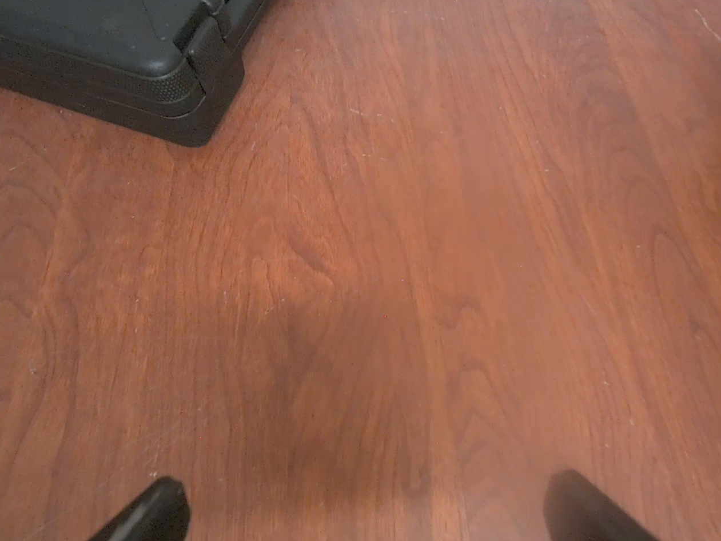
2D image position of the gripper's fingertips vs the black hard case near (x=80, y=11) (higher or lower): Lower
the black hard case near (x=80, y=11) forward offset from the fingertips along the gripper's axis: 7.2 in
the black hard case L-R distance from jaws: Left 6.3 in
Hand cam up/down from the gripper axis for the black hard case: Up
